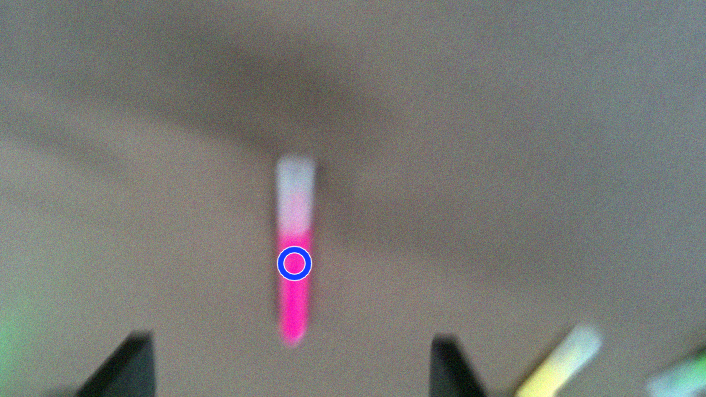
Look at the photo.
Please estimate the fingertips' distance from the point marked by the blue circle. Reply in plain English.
6.9 cm away.
